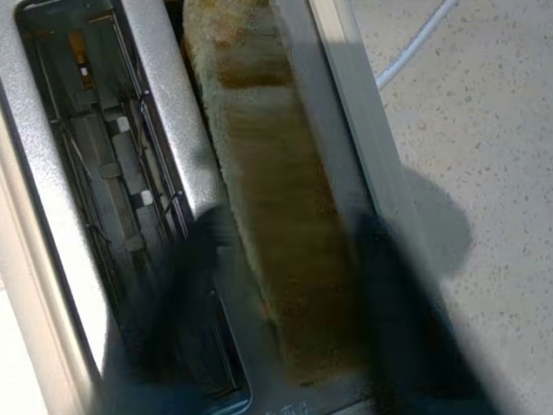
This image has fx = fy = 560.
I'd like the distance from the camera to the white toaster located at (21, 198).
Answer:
It's about 0.146 m away.
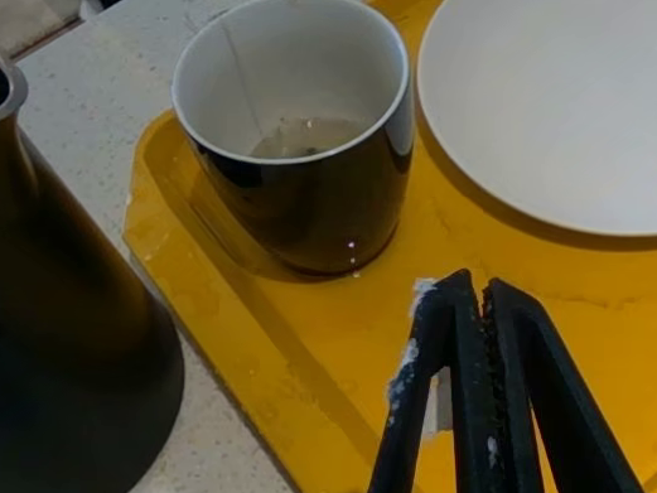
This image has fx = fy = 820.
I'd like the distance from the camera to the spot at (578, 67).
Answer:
It's about 0.416 m away.
